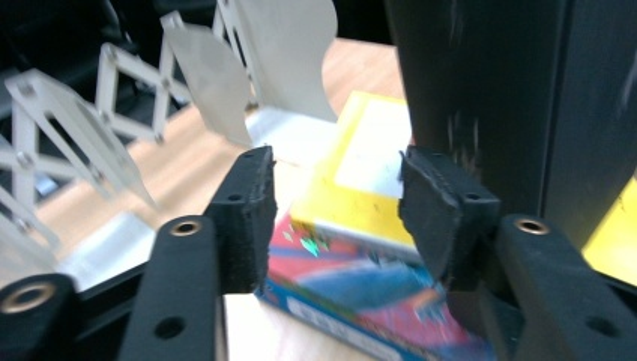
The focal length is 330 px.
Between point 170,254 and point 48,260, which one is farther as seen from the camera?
point 48,260

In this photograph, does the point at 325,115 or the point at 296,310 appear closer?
the point at 296,310

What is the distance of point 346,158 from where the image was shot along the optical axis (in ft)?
0.892

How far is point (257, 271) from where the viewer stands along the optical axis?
8.2cm

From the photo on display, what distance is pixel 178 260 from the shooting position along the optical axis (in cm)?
6.2

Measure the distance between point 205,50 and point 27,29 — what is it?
4.360 ft

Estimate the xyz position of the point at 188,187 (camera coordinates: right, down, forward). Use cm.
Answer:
(-14.8, 0.7, 37.2)

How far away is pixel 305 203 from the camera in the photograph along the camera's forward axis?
0.807ft

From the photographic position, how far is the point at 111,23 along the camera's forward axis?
1649mm

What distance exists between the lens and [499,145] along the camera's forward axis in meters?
0.122

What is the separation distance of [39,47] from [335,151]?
1641mm

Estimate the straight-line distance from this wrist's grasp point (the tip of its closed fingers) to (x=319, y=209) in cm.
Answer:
13.1

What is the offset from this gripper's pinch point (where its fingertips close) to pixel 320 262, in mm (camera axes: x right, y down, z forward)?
(-8, 55, 115)

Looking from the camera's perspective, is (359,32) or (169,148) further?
(359,32)

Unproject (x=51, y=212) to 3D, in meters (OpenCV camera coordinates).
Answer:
(-0.303, 0.036, 0.368)

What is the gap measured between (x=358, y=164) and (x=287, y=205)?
0.101m

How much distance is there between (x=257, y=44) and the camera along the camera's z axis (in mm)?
400

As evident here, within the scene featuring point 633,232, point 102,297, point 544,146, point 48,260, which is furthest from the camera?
point 48,260

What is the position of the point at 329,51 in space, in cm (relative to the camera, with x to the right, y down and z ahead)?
(2.0, -22.6, 57.2)

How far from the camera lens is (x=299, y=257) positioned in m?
0.231

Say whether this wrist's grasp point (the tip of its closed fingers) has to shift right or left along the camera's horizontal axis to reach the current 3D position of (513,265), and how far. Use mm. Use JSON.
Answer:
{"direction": "right", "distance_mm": 28}

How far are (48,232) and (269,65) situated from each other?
0.299 m

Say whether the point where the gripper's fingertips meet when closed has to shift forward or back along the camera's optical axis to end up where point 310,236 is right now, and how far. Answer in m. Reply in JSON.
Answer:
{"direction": "forward", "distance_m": 0.130}

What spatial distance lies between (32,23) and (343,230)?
1.534 meters

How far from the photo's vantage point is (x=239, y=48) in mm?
404

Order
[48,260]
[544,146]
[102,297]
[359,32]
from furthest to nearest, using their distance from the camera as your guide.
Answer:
[359,32]
[48,260]
[544,146]
[102,297]

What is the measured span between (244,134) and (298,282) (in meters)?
0.206
